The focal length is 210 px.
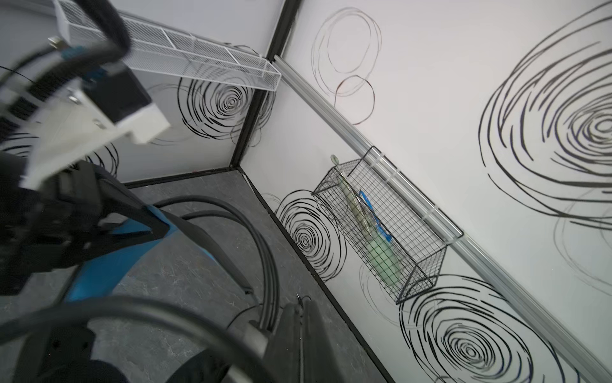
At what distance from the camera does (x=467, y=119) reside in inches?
16.66

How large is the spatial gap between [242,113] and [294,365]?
2.668 ft

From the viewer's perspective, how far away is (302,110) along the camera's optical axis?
69.2cm

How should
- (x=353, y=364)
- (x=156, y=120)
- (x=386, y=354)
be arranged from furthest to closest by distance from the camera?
(x=386, y=354), (x=353, y=364), (x=156, y=120)

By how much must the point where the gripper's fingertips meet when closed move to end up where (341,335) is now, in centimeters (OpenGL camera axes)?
(12.8, -35.2, -53.9)

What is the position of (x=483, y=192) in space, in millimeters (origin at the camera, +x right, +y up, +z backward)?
(371, -4, -429)

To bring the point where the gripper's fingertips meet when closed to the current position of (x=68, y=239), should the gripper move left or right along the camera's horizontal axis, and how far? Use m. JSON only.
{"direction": "left", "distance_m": 0.151}

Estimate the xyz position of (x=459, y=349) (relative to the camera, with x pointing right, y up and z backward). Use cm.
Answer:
(39.2, -36.3, -52.0)

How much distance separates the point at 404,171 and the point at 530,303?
0.318 meters

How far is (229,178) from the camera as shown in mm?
828

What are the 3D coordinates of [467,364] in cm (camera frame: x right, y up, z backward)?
(40.5, -39.1, -51.3)

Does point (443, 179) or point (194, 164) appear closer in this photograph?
point (443, 179)

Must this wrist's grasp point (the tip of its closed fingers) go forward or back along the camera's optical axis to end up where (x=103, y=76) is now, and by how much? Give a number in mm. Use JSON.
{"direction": "forward", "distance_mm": 43}

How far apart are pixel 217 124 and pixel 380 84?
1.760 ft

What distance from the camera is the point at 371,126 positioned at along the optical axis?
21.78 inches

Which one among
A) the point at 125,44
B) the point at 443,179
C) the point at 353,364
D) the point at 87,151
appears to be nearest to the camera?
the point at 125,44

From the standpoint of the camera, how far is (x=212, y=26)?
0.528 m

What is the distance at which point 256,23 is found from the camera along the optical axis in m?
0.592

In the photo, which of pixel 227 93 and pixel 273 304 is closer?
pixel 273 304

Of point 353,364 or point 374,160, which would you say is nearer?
point 374,160

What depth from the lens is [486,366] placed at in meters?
0.489

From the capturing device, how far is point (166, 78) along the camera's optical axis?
0.547 m

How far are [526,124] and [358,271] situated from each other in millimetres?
501

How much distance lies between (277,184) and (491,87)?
0.636 m

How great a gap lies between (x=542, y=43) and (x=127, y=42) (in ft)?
1.818

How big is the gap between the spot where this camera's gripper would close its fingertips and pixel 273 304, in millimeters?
61

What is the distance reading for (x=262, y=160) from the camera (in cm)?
85.7
